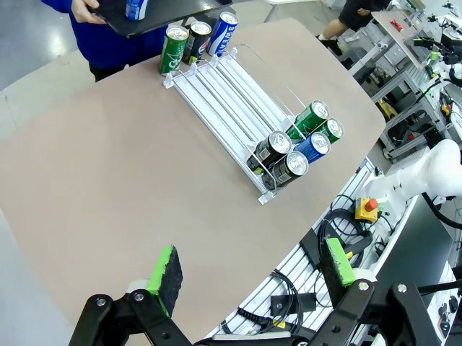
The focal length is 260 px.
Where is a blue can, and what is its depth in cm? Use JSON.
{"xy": [315, 147], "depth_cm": 51.7}
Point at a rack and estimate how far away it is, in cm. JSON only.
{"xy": [241, 113], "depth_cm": 64.7}
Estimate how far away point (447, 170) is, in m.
0.582
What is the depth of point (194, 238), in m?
0.511
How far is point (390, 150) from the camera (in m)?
2.135
